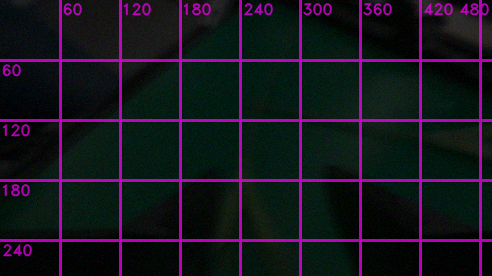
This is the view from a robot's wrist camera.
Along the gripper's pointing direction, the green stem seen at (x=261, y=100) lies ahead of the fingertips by 18.4 cm.
